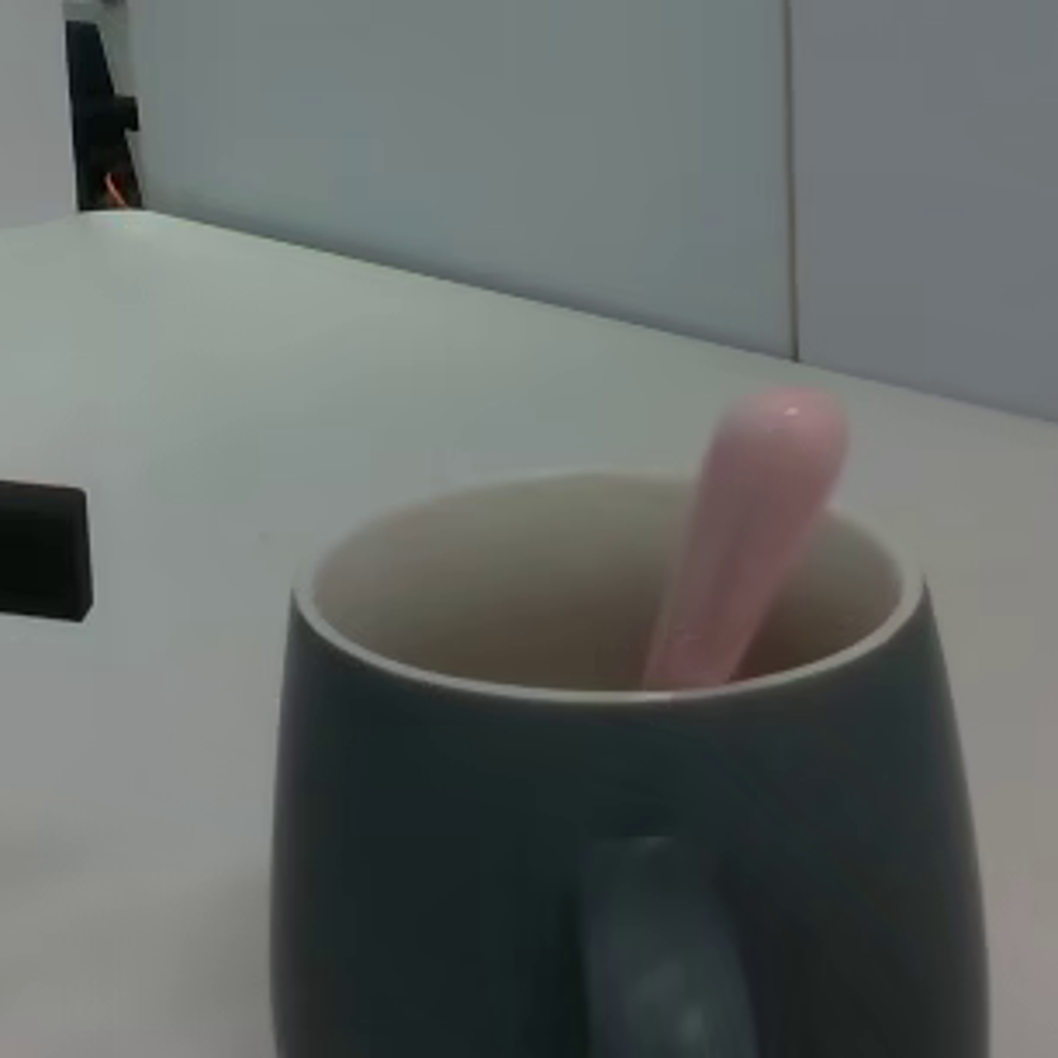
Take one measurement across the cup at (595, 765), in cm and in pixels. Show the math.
True size ~ 8.4 cm
Edge pixels: (278, 765), (962, 765)
Apparent size = 962 - 278 = 684 px
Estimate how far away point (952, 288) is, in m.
0.59
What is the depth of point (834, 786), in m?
0.23
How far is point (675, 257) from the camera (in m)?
0.68
